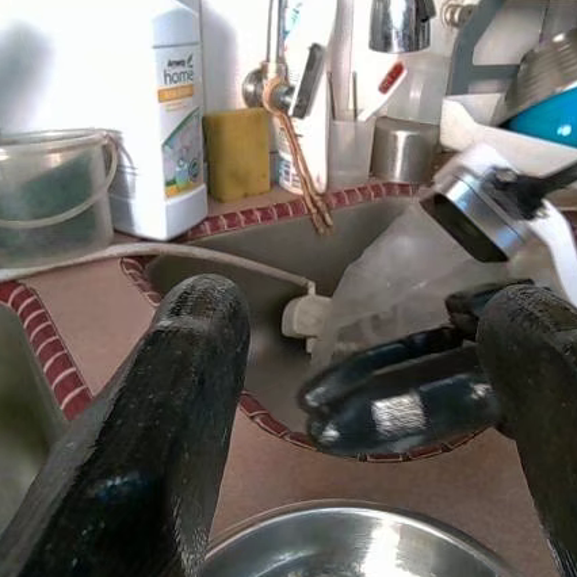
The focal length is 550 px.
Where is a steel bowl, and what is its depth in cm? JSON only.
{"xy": [327, 546], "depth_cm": 22.0}
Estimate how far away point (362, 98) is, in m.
0.659
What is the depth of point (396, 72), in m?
0.641
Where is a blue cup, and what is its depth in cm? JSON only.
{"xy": [573, 118], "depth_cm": 64.0}
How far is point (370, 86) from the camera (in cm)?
66.0
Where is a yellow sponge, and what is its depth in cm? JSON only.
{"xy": [236, 133], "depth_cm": 56.5}
